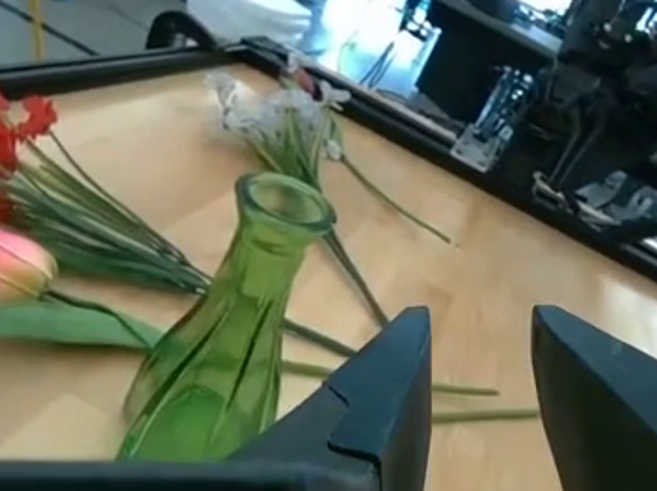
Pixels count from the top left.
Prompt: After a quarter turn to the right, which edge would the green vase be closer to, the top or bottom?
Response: top

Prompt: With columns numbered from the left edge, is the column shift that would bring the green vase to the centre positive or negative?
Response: positive

